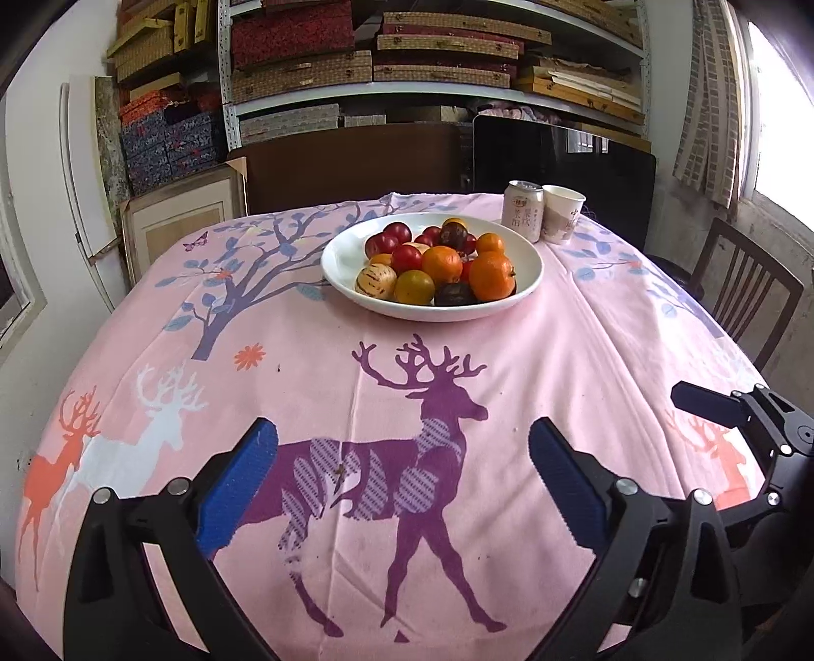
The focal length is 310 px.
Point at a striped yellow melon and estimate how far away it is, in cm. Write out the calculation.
Pixel: (375, 278)
Edge pixels: (357, 274), (393, 285)
Size in pixels = √((393 - 357)² + (285 - 274)²) = 38 px
True size ≈ 3.4 cm
Depth = focal length × true size / size in pixels = 310 × 3.4 / 38 = 27.7 cm
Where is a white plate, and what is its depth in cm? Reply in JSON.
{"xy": [346, 254], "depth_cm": 37.9}
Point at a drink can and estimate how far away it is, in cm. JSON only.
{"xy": [523, 210], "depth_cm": 40.7}
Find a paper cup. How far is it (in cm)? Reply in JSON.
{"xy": [562, 214], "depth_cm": 40.4}
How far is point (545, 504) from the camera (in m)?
0.160
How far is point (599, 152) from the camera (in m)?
0.941
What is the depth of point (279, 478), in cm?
17.9
